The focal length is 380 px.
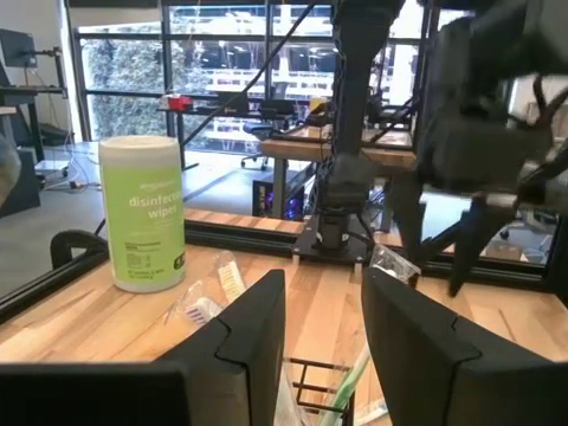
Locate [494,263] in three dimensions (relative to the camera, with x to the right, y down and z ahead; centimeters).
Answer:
(35.9, 8.6, 64.3)

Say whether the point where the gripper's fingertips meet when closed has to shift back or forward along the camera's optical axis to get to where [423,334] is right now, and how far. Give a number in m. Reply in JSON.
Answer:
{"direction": "back", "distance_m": 0.042}

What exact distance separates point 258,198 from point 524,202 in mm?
2420

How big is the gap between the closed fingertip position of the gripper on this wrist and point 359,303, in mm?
466

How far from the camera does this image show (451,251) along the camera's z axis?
0.679m

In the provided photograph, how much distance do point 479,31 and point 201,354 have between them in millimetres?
278

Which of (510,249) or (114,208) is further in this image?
(510,249)

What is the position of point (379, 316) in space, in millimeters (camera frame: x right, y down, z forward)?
(22, 24, 89)

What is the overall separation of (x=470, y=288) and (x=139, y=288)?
1.668 ft

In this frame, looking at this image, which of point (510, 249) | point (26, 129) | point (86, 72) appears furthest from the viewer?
point (86, 72)

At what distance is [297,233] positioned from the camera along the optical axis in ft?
2.471

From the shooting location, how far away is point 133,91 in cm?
487.8

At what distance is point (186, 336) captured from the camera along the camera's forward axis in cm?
46.6

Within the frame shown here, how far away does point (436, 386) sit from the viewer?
63 millimetres

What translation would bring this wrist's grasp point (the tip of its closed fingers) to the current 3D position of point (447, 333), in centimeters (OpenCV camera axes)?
(1.6, 0.1, -4.3)

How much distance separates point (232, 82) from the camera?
182.16 inches

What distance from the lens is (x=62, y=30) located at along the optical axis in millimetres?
4589

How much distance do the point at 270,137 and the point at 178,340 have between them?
1.745 m

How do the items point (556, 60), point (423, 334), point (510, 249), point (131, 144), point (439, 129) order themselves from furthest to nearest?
point (510, 249), point (131, 144), point (439, 129), point (556, 60), point (423, 334)

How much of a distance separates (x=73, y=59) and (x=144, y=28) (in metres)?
1.038

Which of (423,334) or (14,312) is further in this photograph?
(14,312)

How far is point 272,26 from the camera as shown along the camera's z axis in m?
4.413

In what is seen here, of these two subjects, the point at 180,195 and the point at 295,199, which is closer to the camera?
the point at 180,195

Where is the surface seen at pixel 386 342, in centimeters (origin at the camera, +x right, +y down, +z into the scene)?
(2.3, 2.9, 8.5)

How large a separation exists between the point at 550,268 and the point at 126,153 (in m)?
0.646

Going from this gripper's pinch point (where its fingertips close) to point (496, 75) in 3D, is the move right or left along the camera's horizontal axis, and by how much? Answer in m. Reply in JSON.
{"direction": "right", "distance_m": 0.131}

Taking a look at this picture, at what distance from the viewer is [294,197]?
233.6 centimetres
